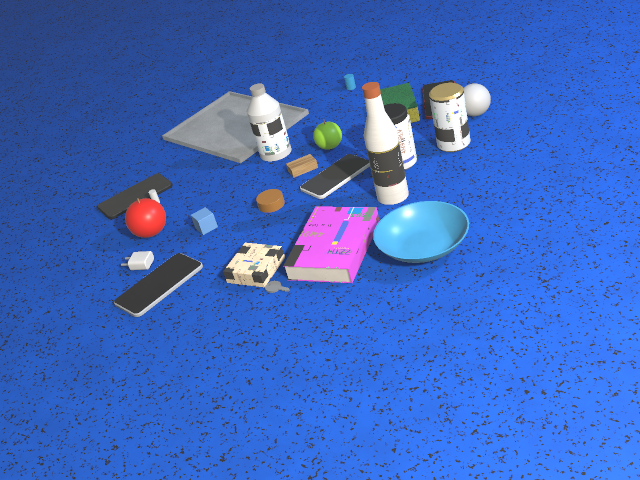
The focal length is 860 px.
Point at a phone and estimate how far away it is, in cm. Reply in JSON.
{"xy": [131, 193], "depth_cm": 183.5}
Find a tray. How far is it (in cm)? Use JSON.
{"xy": [226, 127], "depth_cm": 199.6}
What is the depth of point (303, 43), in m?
2.299
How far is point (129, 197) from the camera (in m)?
1.823
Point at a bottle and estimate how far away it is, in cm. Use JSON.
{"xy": [383, 149], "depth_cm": 153.3}
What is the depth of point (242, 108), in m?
2.058
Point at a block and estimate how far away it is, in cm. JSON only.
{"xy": [302, 165], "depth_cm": 175.2}
